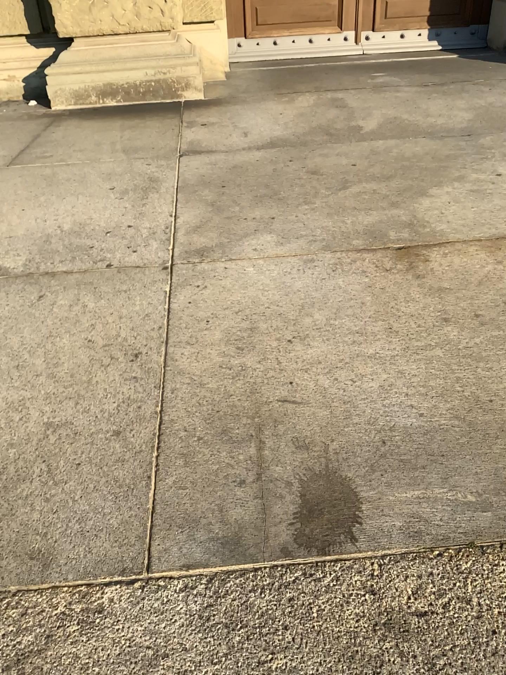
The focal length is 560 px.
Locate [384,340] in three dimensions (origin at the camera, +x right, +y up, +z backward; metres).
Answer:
(0.43, -0.03, -1.82)

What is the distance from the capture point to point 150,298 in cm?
211

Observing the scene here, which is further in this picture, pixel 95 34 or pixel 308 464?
pixel 95 34

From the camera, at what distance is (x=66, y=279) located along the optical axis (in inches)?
88.7

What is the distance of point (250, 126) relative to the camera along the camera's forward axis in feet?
13.0

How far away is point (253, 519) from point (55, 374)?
837mm

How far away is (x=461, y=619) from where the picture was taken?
107 cm

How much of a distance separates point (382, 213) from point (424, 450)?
1479 millimetres

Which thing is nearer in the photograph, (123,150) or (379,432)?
(379,432)

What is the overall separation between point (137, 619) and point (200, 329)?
1.00m

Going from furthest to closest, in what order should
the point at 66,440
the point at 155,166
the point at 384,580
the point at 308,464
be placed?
the point at 155,166, the point at 66,440, the point at 308,464, the point at 384,580

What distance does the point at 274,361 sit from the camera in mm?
1755

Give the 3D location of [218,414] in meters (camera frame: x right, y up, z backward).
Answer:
(-0.09, -0.23, -1.57)

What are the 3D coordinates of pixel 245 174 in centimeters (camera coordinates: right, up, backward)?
(-4, 88, -314)

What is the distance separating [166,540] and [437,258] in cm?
158

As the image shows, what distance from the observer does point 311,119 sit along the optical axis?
4078 millimetres

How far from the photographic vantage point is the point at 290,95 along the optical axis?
15.7 feet

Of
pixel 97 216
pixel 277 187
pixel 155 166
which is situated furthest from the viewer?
pixel 155 166

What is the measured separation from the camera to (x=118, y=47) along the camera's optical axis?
14.5 feet

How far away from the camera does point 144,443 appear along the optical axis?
1.49 meters

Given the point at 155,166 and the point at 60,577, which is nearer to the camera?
the point at 60,577

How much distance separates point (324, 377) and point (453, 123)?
2874mm

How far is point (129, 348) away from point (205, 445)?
531 mm
